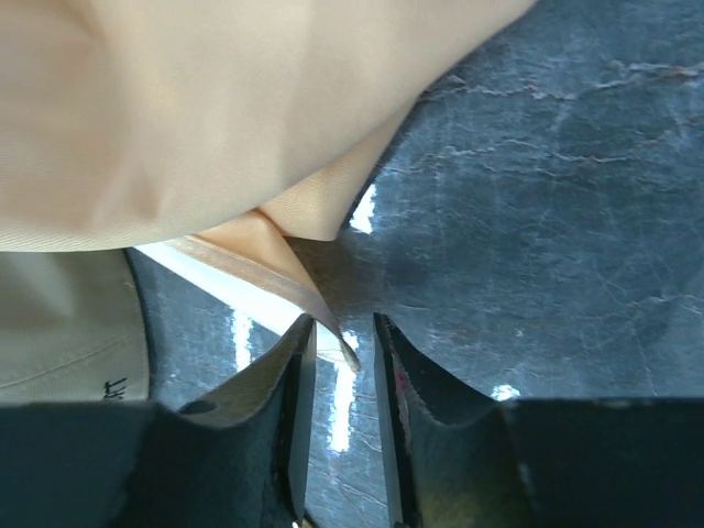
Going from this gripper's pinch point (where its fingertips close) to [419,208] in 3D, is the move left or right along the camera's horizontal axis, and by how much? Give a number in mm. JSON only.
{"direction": "right", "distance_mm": 25}

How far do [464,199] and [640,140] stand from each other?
4.7 cm

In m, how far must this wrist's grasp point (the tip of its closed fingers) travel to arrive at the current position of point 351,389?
0.053

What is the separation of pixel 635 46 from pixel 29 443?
0.431 feet

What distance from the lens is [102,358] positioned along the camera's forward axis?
0.688 feet

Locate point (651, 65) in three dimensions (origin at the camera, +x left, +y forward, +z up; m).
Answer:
(-0.071, 0.100, 0.047)

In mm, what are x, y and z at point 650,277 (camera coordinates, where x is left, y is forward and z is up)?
(-85, 120, -4)

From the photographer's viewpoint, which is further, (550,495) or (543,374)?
(543,374)

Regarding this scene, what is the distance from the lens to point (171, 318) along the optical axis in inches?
8.73

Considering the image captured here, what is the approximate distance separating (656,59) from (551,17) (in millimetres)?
26

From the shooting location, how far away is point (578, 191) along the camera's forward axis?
0.119 meters

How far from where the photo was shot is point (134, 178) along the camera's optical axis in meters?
0.109

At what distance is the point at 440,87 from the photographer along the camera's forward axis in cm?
12.2

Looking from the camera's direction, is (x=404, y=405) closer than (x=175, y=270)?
Yes

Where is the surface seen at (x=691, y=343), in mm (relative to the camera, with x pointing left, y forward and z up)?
(-99, 124, -23)

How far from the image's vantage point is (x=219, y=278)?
6.07 inches

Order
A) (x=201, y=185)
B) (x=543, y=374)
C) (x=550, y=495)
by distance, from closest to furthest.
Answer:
(x=550, y=495) → (x=201, y=185) → (x=543, y=374)

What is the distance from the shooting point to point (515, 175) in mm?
124

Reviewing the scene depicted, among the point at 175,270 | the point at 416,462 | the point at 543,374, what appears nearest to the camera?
the point at 416,462

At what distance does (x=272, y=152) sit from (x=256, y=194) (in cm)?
1.1

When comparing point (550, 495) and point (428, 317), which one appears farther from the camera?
point (428, 317)

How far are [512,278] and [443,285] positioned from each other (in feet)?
0.074

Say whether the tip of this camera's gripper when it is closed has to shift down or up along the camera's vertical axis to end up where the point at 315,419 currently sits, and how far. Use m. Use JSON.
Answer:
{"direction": "down", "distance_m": 0.055}

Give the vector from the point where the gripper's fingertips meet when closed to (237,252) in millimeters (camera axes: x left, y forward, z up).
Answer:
(37, 0, 25)

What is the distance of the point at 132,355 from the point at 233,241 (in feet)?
0.391

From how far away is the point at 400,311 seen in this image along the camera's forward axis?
0.161m

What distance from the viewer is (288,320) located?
0.154 m
